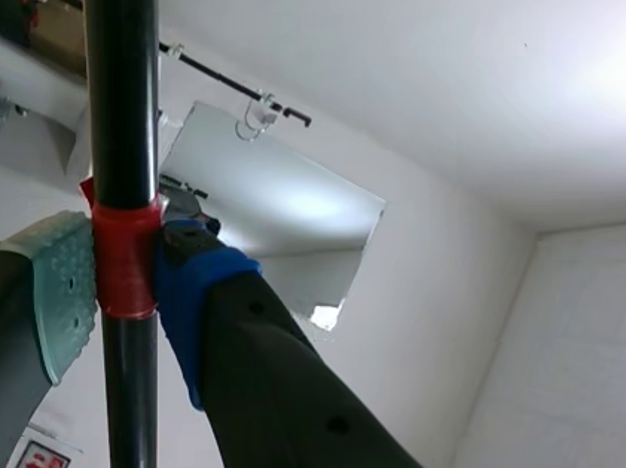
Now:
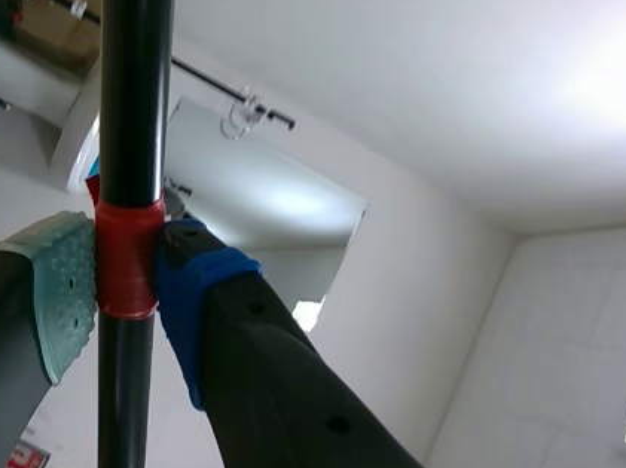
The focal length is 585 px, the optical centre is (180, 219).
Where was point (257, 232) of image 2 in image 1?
[275, 236]
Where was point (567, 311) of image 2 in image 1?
[592, 308]
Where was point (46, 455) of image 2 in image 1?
[66, 459]
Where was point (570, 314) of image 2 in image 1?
[596, 311]
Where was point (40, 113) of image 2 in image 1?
[56, 118]
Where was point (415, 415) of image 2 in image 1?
[438, 417]
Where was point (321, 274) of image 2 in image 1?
[339, 277]
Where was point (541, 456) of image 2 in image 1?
[571, 457]
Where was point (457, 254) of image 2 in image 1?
[477, 253]
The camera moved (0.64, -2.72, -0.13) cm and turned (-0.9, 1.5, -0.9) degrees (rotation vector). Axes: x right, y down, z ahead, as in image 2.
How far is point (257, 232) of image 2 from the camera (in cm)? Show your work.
Same point in image 1: (275, 236)
Lens distortion: small
Without the rotation = (275, 236) rotated by (0.9, -1.5, 0.9) degrees = (259, 228)
Shift in y = 228 - 232 = -4 px, too small to triangulate
Depth ≈ 251.3 cm
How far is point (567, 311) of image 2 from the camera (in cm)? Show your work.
Same point in image 1: (592, 308)
Lens distortion: too large to triangulate
Depth ≈ 218.9 cm
